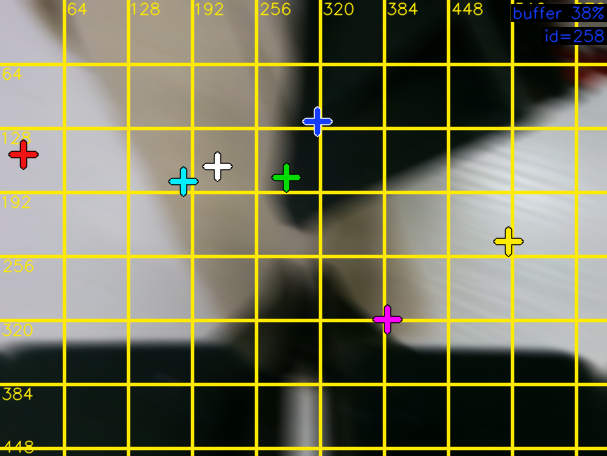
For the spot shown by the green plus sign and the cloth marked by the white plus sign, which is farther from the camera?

cloth marked by the white plus sign

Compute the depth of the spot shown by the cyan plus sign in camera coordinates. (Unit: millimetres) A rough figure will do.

189

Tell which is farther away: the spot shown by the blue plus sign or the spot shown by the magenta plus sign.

spot shown by the magenta plus sign

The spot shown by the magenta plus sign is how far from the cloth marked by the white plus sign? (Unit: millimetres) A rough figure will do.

98

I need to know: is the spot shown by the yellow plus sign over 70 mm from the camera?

yes

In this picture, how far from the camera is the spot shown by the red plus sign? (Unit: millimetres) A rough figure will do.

218

